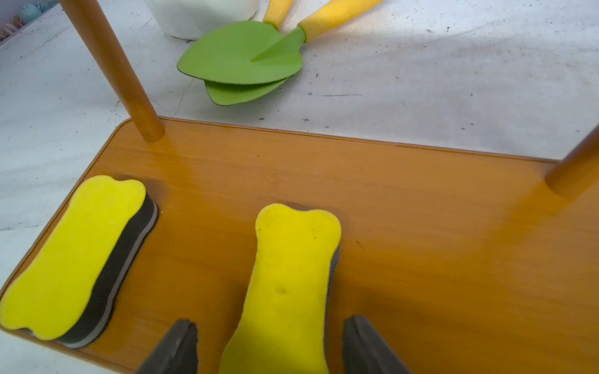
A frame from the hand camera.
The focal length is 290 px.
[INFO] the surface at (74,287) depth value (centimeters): 11.4
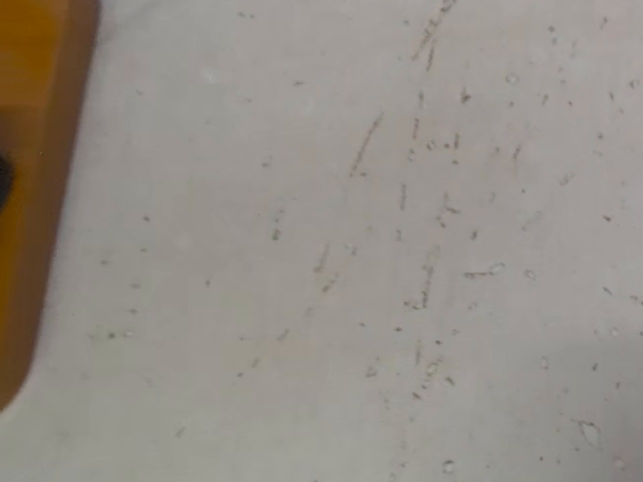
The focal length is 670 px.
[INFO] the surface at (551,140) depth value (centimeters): 18.4
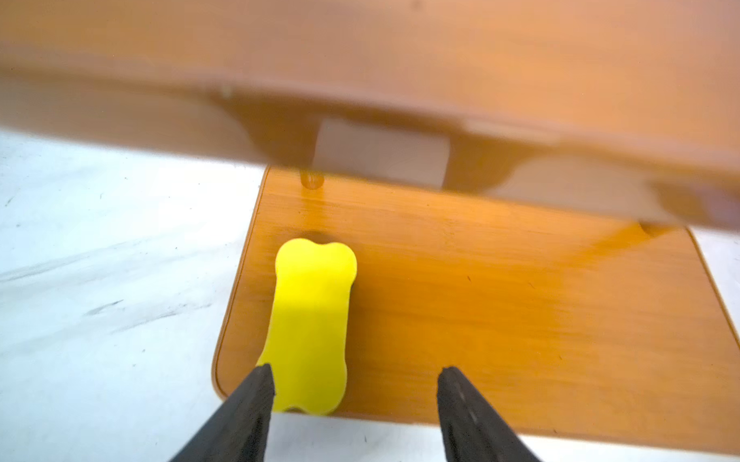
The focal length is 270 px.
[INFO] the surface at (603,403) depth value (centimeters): 14.9
